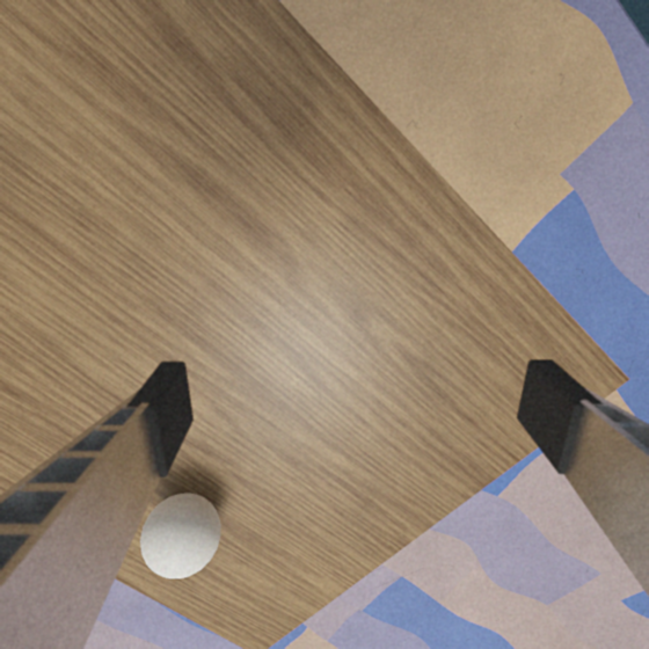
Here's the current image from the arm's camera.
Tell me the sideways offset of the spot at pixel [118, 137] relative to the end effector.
Left by 0.097 m
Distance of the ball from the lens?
0.213 m
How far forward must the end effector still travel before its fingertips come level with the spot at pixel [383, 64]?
0.094 m
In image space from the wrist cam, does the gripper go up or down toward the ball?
Down
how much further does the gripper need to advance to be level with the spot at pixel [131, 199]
0.094 m
